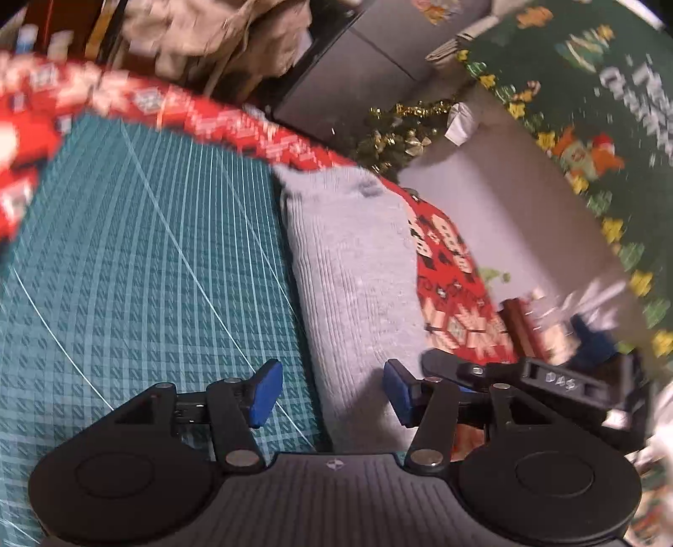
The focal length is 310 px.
Input: closer to camera: point x=512, y=185 or point x=347, y=65?
Output: point x=512, y=185
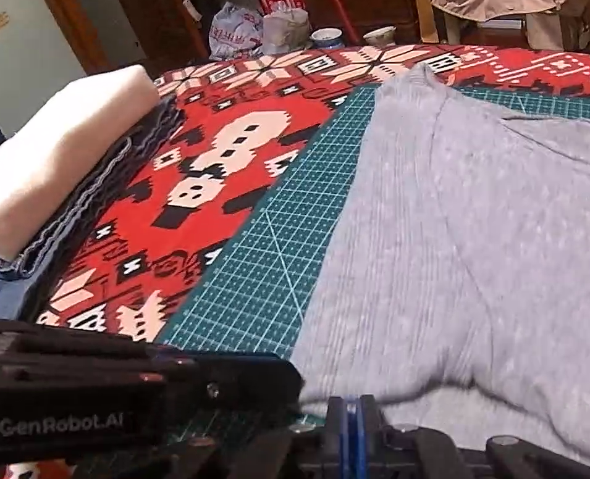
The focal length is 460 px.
Input: closer to camera: point x=539, y=181 or point x=233, y=0?
Output: point x=539, y=181
